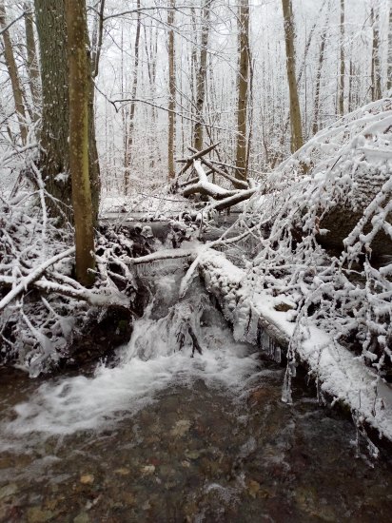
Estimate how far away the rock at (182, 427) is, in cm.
292.4
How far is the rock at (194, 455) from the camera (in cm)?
262.9
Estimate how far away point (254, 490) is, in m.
2.326
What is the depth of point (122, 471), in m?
2.468
